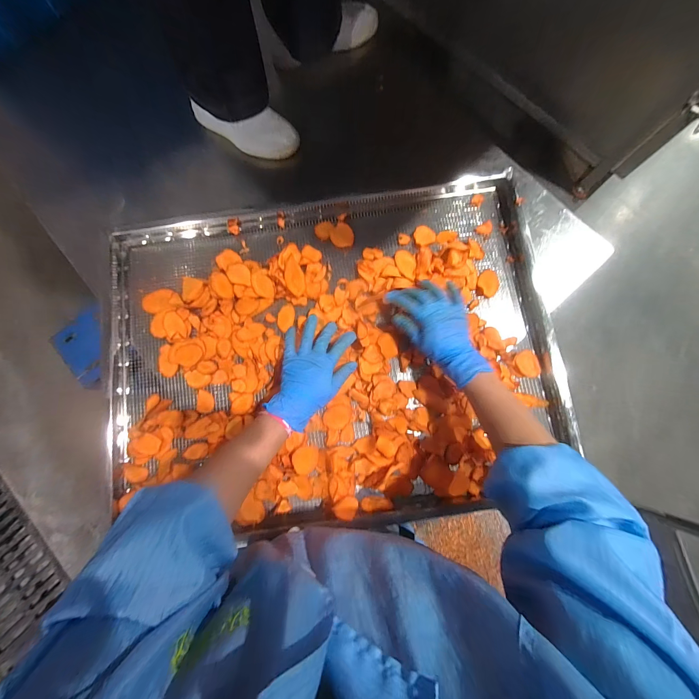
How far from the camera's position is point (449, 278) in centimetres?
56.2

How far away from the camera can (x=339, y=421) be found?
1.751 feet

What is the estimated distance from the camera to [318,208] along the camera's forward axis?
0.617 meters

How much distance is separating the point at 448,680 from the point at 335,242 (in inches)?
23.44

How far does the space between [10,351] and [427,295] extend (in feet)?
7.252

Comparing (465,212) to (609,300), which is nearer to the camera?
(465,212)

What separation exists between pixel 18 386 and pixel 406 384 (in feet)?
6.721

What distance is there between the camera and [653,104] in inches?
57.41

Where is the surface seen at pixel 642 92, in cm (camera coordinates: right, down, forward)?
(146.5, -128.3, 147.3)

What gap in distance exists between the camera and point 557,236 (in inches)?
24.12

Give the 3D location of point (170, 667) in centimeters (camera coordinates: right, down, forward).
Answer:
(-13.3, 23.7, 22.0)

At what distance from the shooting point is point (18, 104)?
784 mm

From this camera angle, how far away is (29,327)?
5.224 ft

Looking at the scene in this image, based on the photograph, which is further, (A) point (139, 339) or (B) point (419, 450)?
(A) point (139, 339)

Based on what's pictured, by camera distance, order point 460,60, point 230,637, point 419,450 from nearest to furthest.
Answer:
point 230,637 → point 419,450 → point 460,60

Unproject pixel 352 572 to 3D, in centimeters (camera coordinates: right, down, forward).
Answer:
(0.3, 23.6, 31.2)

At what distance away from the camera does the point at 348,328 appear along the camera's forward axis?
56.2cm

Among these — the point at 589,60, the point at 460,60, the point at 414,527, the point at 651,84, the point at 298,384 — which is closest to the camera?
the point at 298,384

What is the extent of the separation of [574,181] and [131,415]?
8.835 ft

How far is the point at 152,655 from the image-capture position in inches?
8.05

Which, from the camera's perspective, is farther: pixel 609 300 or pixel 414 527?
pixel 609 300

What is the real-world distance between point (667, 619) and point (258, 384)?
21.30 inches

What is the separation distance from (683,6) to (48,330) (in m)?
3.281
